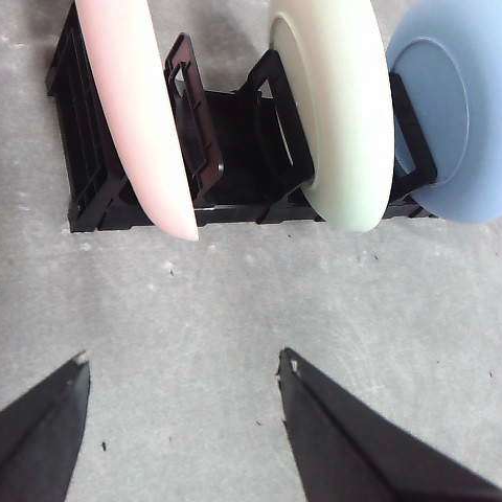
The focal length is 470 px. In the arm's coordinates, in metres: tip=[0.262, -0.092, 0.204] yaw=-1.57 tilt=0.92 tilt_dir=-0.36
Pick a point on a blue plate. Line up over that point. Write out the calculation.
Blue plate: pixel (451, 47)
Spot straight below the gripper: (52, 441)
Error right in the picture ~ 0.219 m
Error up in the picture ~ 0.256 m
Picture right, in the arm's axes = (cos(yaw), sin(yaw)) = (cos(-1.57), sin(-1.57)) = (0.001, -1.000)
Picture up, in the arm's axes = (-sin(yaw), cos(yaw)) = (1.000, 0.001)
Move = error right * picture right + error up * picture up = 0.219 * (0.001, -1.000) + 0.256 * (1.000, 0.001) = (0.256, -0.219) m
Goal = tip + move = (0.262, -0.092) + (0.256, -0.219) = (0.518, -0.311) m
Distance to move = sqrt(0.256**2 + (-0.219)**2) = 0.337 m
Already lined up (within 0.02 m)? 0.337 >= 0.02, so no
